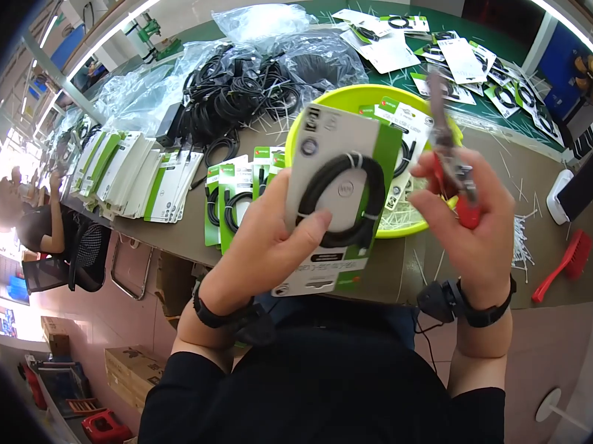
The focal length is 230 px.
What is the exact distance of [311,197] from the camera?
0.17m

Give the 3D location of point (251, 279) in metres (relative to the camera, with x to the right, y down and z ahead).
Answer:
(-0.035, 0.044, 0.168)

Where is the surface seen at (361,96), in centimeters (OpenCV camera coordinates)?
(11.4, -22.9, 35.5)

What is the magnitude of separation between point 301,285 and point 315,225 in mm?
84

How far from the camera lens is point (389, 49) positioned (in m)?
0.47

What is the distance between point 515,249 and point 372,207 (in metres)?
0.37

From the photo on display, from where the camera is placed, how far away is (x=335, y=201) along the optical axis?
0.19 m

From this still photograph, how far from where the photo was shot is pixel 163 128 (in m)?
0.53

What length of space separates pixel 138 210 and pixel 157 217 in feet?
0.21

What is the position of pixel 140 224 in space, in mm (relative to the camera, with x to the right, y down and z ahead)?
(-404, 10, 488)

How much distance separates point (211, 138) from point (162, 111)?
1.014 ft

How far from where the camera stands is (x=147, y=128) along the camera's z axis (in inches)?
18.86

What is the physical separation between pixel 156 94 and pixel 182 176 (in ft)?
1.28

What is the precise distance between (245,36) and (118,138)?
0.54 metres

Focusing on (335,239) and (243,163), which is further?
(243,163)

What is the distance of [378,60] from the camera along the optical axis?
1.525 ft

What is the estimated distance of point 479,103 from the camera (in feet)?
1.30

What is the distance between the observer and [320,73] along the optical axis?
46.2 cm

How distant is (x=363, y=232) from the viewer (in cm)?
20.4
